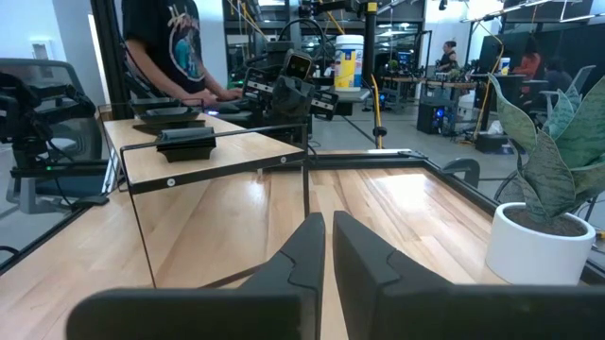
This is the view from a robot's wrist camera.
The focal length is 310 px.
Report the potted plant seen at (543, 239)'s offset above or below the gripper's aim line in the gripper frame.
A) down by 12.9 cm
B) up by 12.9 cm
A) down by 12.9 cm
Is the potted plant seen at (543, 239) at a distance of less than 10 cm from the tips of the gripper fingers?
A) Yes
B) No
B) No
